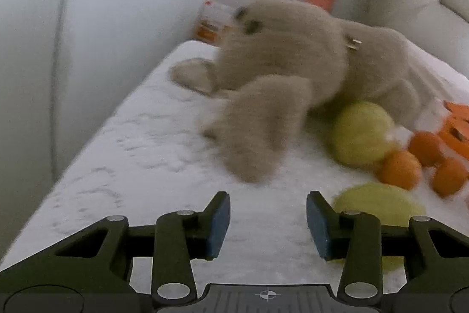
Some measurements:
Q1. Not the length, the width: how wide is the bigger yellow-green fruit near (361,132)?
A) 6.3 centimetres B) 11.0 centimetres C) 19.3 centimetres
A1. A

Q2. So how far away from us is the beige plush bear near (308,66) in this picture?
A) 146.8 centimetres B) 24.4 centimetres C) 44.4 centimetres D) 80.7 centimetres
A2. B

